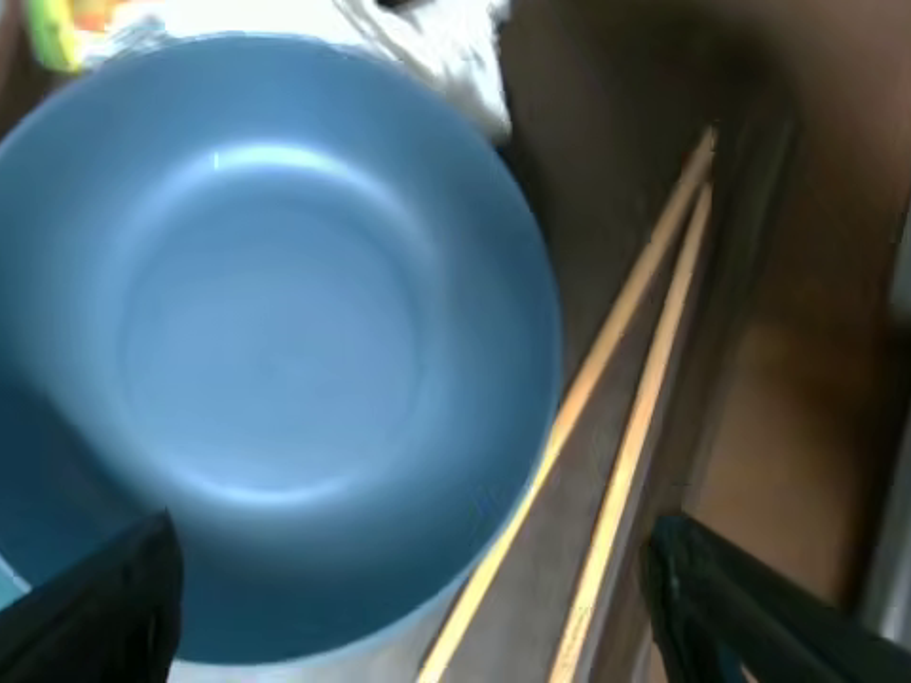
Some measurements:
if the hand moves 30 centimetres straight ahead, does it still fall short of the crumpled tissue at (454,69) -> no
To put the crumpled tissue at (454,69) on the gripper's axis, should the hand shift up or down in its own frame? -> up
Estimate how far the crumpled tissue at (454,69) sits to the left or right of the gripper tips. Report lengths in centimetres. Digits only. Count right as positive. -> 1.8
